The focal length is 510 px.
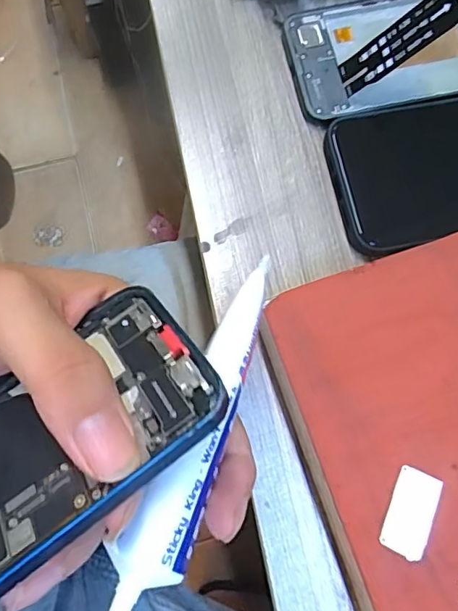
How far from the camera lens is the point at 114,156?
104.6cm

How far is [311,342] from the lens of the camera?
0.754 ft

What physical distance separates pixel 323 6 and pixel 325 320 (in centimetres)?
19.9

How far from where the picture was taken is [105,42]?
0.998 meters

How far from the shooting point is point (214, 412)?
15.4 cm

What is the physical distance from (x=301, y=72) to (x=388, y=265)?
131mm

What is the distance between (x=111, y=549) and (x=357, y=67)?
0.259 m

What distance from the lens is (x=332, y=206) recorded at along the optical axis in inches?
11.01

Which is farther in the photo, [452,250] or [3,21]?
[3,21]

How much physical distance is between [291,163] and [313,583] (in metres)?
0.207

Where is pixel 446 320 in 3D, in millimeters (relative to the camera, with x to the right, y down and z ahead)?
(94, 5, 229)

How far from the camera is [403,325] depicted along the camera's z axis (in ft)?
0.751

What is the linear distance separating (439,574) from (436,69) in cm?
25.5

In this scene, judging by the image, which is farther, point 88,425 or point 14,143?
point 14,143

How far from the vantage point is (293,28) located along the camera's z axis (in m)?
0.288

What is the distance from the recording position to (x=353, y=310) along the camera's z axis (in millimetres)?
232

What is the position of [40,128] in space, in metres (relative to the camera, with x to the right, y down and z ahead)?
(-0.419, -0.394, 1.066)

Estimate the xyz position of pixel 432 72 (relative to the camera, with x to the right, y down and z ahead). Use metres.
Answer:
(0.121, -0.138, 0.288)

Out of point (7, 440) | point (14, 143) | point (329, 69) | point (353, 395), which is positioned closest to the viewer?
point (7, 440)

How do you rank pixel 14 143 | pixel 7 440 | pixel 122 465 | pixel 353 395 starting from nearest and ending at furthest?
pixel 122 465
pixel 7 440
pixel 353 395
pixel 14 143

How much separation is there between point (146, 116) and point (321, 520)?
0.954 m

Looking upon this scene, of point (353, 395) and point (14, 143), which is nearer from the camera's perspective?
point (353, 395)

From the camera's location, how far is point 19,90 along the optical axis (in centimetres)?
106.3
